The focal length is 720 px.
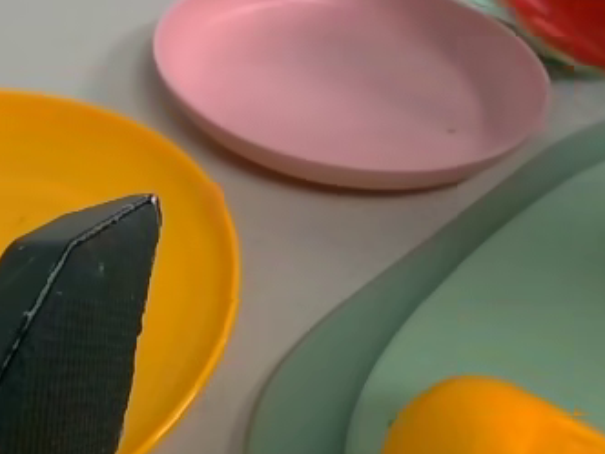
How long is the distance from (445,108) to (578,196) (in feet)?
0.265

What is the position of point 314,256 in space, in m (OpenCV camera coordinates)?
(0.005, 0.010, 0.266)

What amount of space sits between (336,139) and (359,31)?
107 mm

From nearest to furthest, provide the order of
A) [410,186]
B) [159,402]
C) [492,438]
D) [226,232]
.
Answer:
[492,438] < [159,402] < [226,232] < [410,186]

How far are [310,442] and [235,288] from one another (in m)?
0.052

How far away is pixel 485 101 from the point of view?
353mm

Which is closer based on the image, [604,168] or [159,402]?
[159,402]

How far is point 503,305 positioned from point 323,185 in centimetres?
8.9

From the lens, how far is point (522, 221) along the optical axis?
0.283 m

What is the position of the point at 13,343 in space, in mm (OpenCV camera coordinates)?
(-25, 10, 65)

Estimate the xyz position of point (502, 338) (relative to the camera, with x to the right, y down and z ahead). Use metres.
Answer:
(0.066, 0.036, 0.237)

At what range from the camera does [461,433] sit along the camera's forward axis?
15.8 centimetres

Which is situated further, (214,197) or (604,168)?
(604,168)

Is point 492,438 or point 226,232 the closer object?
point 492,438

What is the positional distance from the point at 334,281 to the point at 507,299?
61 mm

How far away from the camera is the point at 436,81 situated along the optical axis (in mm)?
368

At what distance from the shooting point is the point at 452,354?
231 mm

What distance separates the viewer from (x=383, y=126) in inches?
12.96

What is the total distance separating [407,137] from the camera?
32.3 centimetres

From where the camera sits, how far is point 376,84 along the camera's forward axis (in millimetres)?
356

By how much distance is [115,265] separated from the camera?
87 mm

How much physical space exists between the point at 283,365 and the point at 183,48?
0.185 metres

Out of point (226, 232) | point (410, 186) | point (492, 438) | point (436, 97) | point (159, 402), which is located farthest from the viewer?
point (436, 97)
